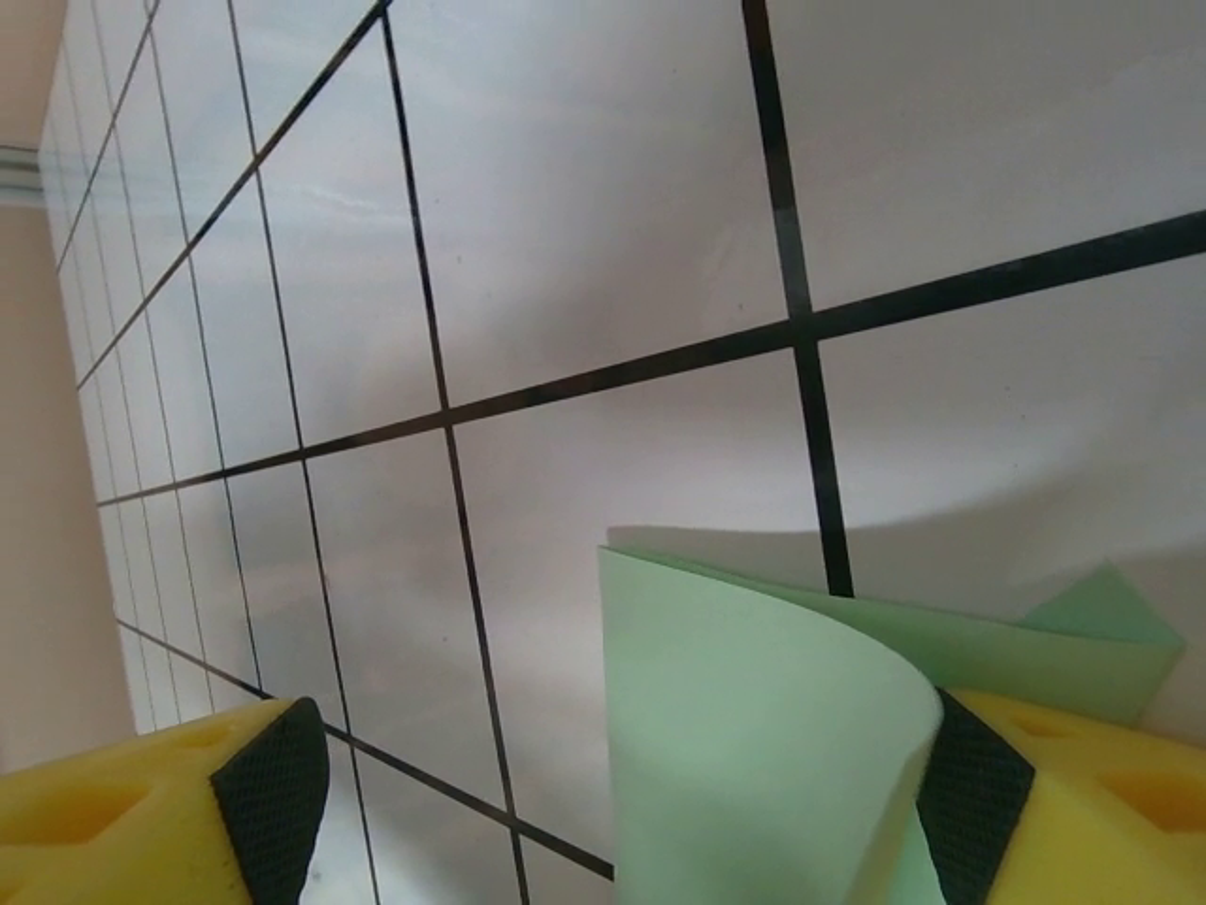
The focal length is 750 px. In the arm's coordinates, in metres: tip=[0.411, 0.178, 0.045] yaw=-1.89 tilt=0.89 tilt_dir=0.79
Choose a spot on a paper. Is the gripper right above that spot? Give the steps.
Paper: at (773, 734)
Spot straight below the gripper: (764, 670)
Error right in the image ≈ 0.001 m
Error up in the image ≈ -0.010 m
Image right, in the arm's axes = (cos(yaw), sin(yaw)) = (cos(-1.89), sin(-1.89)) = (-0.314, -0.949)
Image up, in the arm's axes = (-sin(yaw), cos(yaw)) = (0.949, -0.314)
Move = error right × image right + error up × image up = 0.001 × (-0.314, -0.949) + (-0.010) × (0.949, -0.314) = (-0.010, 0.002) m
Target = tip + move = (0.411, 0.178) + (-0.010, 0.002) = (0.401, 0.180) m
Distance to move = √((-0.010)² + 0.002²) = 0.010 m
Lined up (within 0.02 m)? 0.010 < 0.02, so yes
